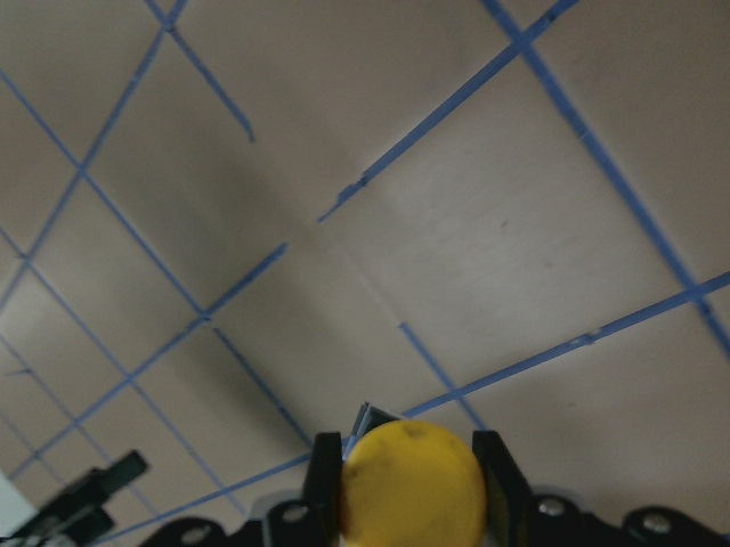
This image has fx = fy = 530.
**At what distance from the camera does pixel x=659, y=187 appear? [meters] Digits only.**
0.402

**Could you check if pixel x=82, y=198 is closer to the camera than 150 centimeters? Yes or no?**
yes

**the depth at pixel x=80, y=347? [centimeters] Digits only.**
83.8

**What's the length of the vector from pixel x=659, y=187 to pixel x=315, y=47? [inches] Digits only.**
11.9

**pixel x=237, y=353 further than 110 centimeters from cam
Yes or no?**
no

